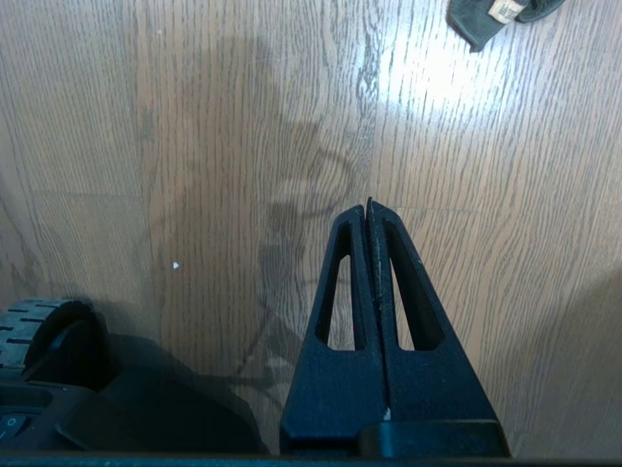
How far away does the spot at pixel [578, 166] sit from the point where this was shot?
16.9 inches
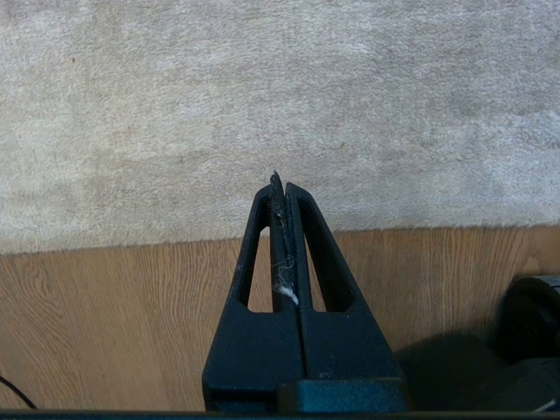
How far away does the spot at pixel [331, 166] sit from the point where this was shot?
17.9 inches
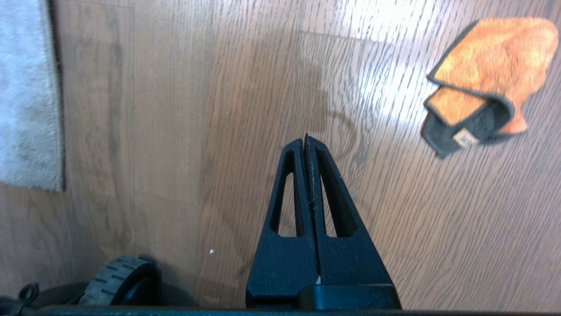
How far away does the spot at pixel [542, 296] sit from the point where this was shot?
16.0 inches
